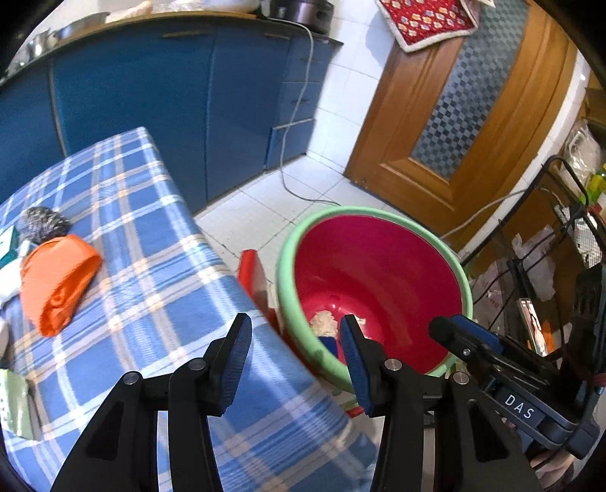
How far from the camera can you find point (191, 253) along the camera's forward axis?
7.14 inches

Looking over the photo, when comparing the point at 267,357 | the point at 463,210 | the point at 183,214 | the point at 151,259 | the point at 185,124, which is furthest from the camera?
the point at 463,210

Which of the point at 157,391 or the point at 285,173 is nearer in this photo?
the point at 157,391

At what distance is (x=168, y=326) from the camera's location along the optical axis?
0.142m

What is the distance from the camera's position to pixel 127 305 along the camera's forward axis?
0.141 m

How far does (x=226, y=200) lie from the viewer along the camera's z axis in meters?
1.023

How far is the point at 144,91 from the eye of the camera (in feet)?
1.262

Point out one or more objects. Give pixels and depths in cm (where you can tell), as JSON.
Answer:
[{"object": "orange bag", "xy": [57, 282]}, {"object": "grey scouring ball", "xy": [40, 225]}, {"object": "worktop", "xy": [159, 273], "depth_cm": 16.4}]

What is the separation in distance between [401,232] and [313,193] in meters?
0.920

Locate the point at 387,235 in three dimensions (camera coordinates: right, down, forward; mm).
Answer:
(137, -34, 340)

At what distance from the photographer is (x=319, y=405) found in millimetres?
133

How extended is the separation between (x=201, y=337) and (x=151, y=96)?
0.639 meters

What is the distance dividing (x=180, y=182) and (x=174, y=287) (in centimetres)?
72.2

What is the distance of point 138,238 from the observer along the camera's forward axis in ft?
0.585

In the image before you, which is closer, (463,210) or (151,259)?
(151,259)

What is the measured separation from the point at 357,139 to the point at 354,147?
0.060m

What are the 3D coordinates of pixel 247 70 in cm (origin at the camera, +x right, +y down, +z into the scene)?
(-17.7, -66.2, 61.4)

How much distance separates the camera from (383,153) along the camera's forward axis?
109.5cm
